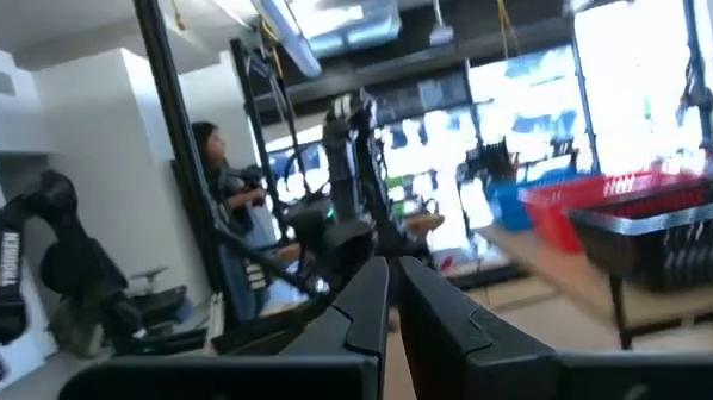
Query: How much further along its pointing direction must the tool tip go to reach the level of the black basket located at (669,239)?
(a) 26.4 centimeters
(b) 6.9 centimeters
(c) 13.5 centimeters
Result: (c)
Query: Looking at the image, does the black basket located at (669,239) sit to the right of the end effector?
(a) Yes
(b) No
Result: (a)
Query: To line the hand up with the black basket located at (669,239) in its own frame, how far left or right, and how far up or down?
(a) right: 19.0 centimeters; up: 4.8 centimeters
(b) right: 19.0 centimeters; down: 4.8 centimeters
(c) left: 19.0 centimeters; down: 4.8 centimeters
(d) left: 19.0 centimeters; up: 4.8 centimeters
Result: (b)
